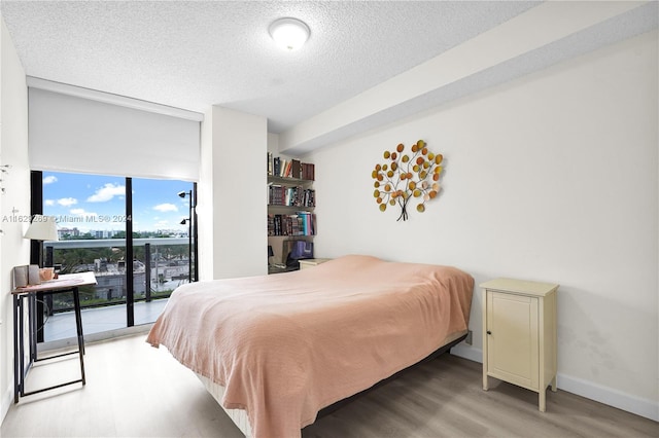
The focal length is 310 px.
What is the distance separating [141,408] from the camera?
6.48 ft

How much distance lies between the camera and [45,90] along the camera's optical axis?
2881 millimetres

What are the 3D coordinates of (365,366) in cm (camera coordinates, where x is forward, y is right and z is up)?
(170, 20, -81)

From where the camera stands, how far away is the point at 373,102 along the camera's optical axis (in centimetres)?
307

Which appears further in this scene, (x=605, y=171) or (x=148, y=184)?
(x=148, y=184)

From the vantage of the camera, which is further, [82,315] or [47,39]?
[82,315]

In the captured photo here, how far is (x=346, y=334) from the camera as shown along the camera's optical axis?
1.67 metres

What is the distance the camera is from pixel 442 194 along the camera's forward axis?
9.47 feet

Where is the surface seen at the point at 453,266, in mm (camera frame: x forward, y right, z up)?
(2779, 1112, -429)

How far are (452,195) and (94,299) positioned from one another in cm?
409

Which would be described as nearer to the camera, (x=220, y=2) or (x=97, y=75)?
(x=220, y=2)

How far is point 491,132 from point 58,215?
13.6 feet

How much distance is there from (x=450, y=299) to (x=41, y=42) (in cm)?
359

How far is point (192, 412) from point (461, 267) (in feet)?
7.59

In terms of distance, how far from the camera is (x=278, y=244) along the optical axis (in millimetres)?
4352

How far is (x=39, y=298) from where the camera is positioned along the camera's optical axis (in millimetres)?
3037

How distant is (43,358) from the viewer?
8.96ft

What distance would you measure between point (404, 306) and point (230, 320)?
1094mm

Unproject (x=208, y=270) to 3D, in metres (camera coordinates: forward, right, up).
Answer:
(3.49, -1.36, -0.59)

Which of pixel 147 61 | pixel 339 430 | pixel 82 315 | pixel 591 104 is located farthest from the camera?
pixel 82 315

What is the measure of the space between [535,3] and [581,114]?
0.78 metres

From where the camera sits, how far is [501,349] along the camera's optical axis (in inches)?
83.0

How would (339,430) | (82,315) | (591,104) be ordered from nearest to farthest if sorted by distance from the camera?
(339,430)
(591,104)
(82,315)
